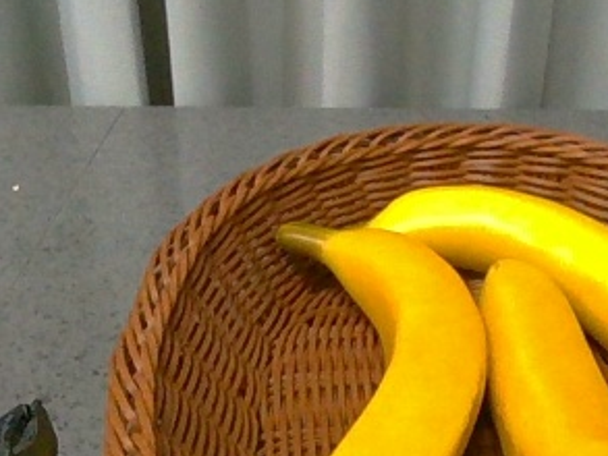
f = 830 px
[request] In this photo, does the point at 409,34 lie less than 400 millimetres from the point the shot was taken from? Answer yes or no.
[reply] No
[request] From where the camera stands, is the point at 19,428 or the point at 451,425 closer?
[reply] The point at 19,428
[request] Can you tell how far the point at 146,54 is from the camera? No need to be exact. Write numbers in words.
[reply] Six hundred twenty-five millimetres
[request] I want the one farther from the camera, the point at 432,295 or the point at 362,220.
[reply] The point at 362,220
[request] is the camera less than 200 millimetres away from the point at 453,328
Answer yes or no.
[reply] No
